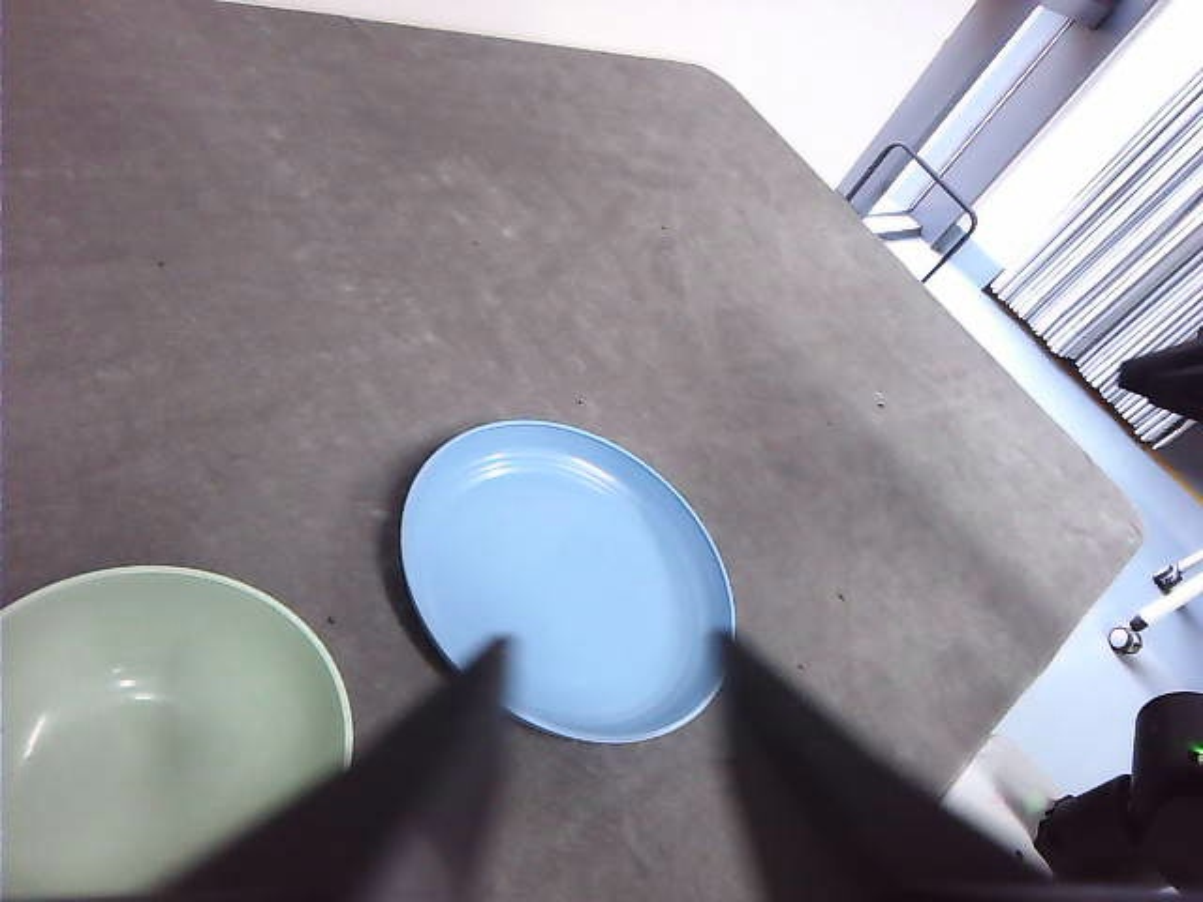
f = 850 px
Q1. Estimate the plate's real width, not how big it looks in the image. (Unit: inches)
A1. 7.8

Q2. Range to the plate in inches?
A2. 18.8

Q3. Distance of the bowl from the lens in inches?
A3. 13.6

